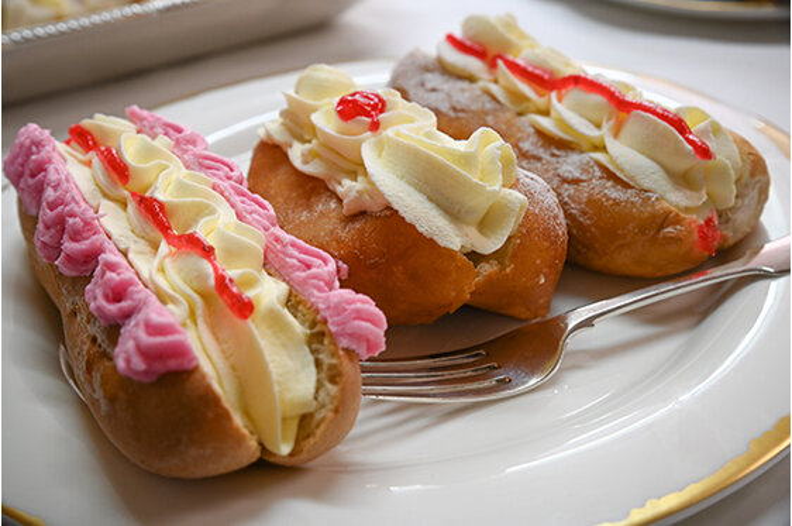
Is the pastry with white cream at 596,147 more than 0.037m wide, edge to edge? yes
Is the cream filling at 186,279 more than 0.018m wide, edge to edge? yes
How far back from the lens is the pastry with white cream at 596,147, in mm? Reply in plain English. The depth of the pastry with white cream at 596,147 is 395mm.
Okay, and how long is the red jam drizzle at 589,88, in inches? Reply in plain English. Measured end to end, the red jam drizzle at 589,88 is approximately 3.6in.
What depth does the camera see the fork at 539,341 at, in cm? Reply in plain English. The fork at 539,341 appears at a camera distance of 35.7cm.
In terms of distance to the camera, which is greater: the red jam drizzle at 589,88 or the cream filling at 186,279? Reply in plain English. Depth comparison of the red jam drizzle at 589,88 and the cream filling at 186,279: the farther is the red jam drizzle.
